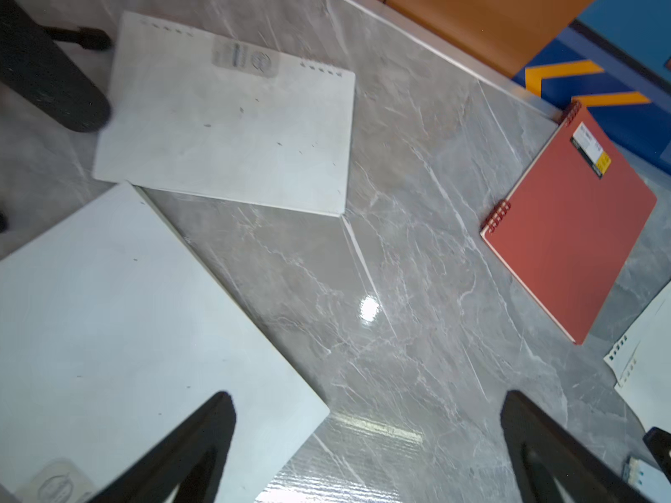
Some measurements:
to reach the small frosted notebook near x=229, y=122 do the jaws go right? Yes or no?
=> No
What's the approach distance from the fingertips to the small frosted notebook near x=229, y=122? Reply in plain English.
=> 23.4cm or so.
Up or down in my own frame, to aim at the small frosted notebook near x=229, y=122? Reply in plain English.
=> Up, toward the small frosted notebook near x=229, y=122.
